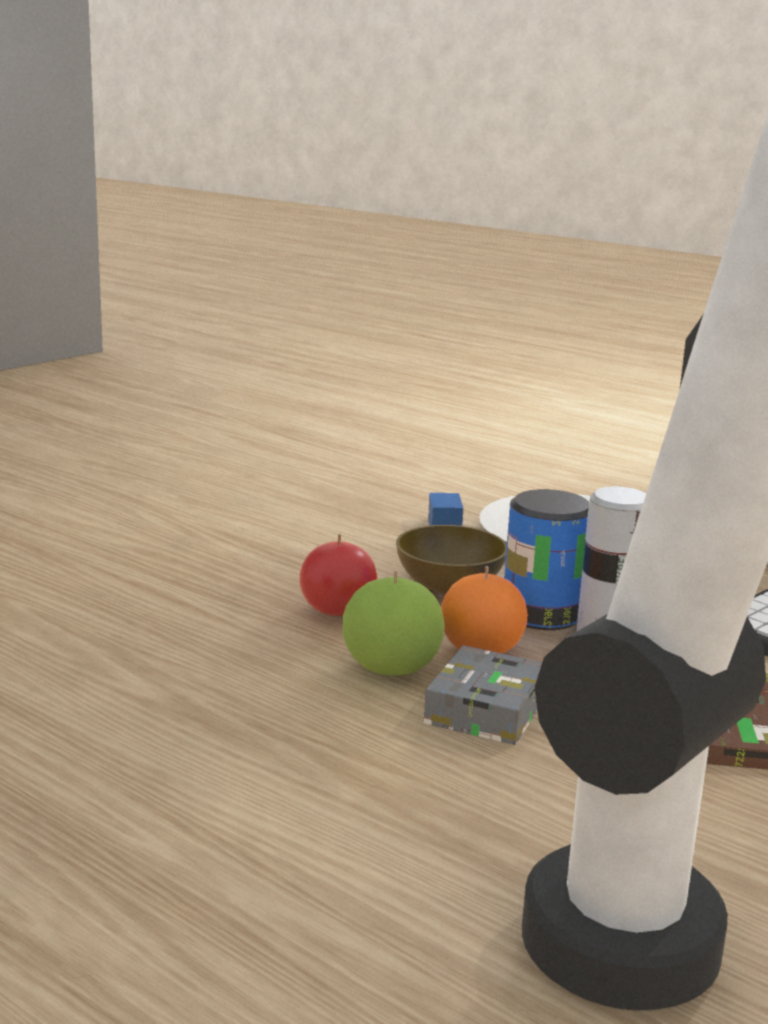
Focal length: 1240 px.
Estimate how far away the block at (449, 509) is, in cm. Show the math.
Physical size ≈ 3.6 cm
Endpoints: (429, 509), (463, 509)
Size in pixels = 463 − 429 = 34 px
Depth = focal length × physical size / size in pixels = 1240 × 3.6 / 34 = 131.3 cm
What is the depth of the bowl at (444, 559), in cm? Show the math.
Physical size ≈ 9.7 cm
Endpoints: (399, 559), (504, 559)
Size in pixels = 504 − 399 = 105 px
Depth = focal length × physical size / size in pixels = 1240 × 9.7 / 105 = 114.6 cm
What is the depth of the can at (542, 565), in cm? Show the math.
Physical size ≈ 12.6 cm
Endpoints: (537, 629), (550, 489)
Size in pixels = √((550 − 537)² + (629 − 489)²) = 141 px
Depth = focal length × physical size / size in pixels = 1240 × 12.6 / 141 = 110.8 cm
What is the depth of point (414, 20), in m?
3.885
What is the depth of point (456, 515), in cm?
130.9
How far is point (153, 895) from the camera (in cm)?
73.3
